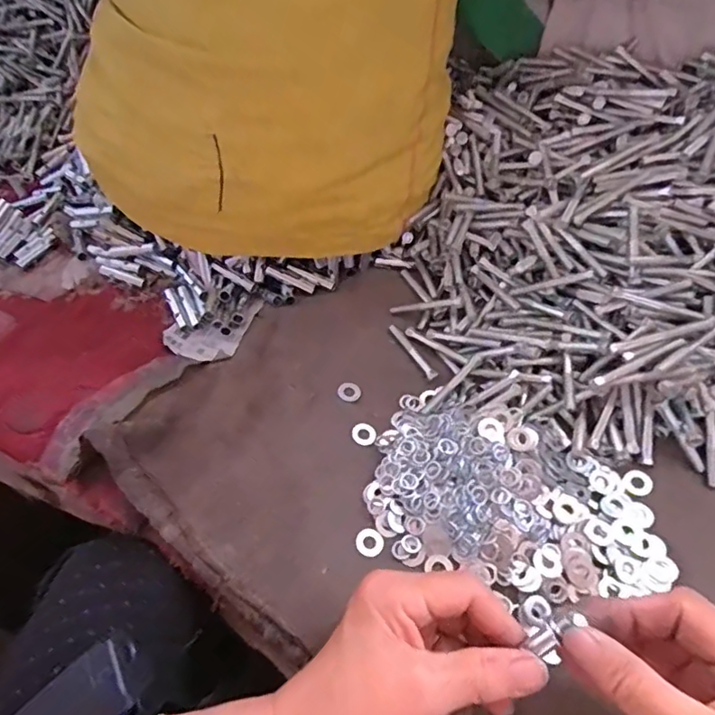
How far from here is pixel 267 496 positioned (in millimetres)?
361

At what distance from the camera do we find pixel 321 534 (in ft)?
1.141

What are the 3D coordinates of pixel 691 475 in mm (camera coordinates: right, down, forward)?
(218, 78, 374)

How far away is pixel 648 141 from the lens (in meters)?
0.444

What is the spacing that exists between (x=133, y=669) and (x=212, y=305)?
27.0cm

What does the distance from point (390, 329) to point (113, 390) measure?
0.218m

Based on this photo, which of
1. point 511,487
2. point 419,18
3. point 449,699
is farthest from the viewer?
point 419,18

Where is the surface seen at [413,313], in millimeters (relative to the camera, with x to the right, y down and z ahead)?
(44, -35, 451)

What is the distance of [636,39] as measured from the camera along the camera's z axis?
48.4 cm

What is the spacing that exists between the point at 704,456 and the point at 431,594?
22.6cm

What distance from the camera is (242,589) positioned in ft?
1.070

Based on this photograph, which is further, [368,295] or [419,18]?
[368,295]

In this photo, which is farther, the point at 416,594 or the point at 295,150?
the point at 295,150

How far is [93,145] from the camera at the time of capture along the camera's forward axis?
494 mm

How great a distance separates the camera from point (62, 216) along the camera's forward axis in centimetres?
51.9

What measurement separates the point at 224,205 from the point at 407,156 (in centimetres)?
14.5

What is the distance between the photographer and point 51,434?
1.274ft

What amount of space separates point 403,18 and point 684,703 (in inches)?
16.55

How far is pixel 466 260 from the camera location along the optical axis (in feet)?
1.519

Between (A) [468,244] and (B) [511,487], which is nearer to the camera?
(B) [511,487]

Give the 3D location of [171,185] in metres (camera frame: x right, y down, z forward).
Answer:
(-0.152, -0.140, 0.442)

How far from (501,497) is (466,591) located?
0.097m

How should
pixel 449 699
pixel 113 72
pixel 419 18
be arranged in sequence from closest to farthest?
pixel 449 699 → pixel 419 18 → pixel 113 72
